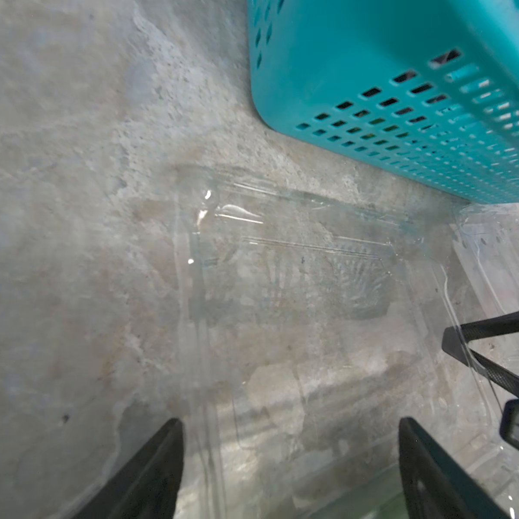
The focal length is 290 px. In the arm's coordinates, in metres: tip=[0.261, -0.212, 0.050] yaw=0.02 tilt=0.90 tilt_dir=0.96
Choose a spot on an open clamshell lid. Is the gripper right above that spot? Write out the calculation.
Open clamshell lid: pixel (289, 279)
Spot straight below the gripper: (241, 406)
Gap right in the picture ≈ 0.024 m
Gap up in the picture ≈ 0.055 m
Picture right, in the arm's axes = (cos(yaw), sin(yaw)) = (cos(0.02), sin(0.02)) = (1.000, 0.020)
Picture up, in the arm's axes = (-sin(yaw), cos(yaw)) = (-0.020, 1.000)
Move = gap right × picture right + gap up × picture up = 0.024 × (1.000, 0.020) + 0.055 × (-0.020, 1.000) = (0.023, 0.055) m
Target = tip + move = (0.261, -0.212) + (0.023, 0.055) = (0.284, -0.157) m
Distance to move = √(0.023² + 0.055²) = 0.060 m
Lined up (within 0.02 m)? 0.060 ≥ 0.02, so no
